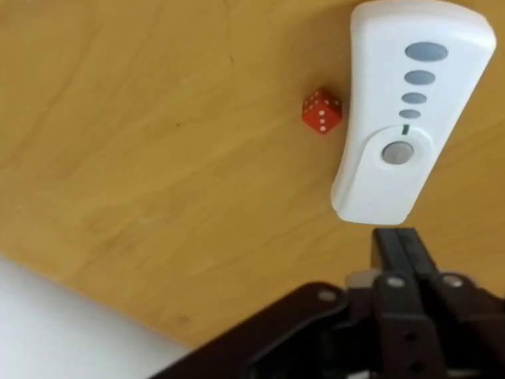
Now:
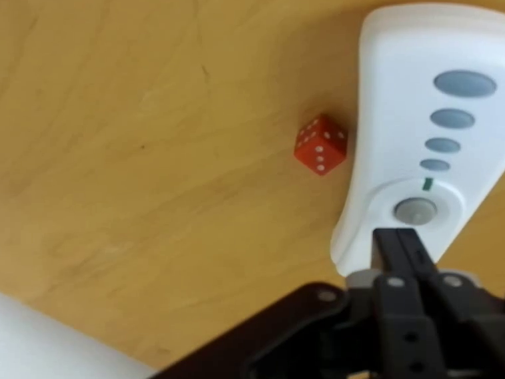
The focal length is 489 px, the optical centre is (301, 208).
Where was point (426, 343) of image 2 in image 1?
on the gripper
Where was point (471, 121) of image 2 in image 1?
[433, 78]
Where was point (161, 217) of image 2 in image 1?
[189, 187]
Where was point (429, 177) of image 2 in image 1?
[406, 124]
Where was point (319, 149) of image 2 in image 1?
[321, 113]
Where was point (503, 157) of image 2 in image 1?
[457, 105]
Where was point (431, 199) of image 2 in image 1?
[409, 142]
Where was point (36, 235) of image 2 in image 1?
[79, 213]
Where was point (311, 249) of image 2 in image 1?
[316, 204]
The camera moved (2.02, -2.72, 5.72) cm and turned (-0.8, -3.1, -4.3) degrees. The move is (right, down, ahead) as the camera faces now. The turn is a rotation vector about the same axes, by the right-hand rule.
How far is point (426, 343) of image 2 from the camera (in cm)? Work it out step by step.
Match in image 1: it moves with the camera, so can't triangulate
Estimated depth: about 9.4 cm
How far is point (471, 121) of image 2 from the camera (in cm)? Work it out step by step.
Match in image 1: (433, 78)
Lens distortion: small
Corrected for the turn = (433, 78) rotated by (0.8, 3.1, 4.3) degrees = (472, 80)
Disparity in y = 80 - 121 = -41 px
Pixels from centre = 80 - 208 = -128 px
Depth = (focal length * move down - pixels from centre * move ahead) / disparity = (489 * (-2.72) - (-128) * 5.72) / (-41) = (-1330.08 - (-732.16)) / (-41) = -597.92 / (-41) = 14.6 cm
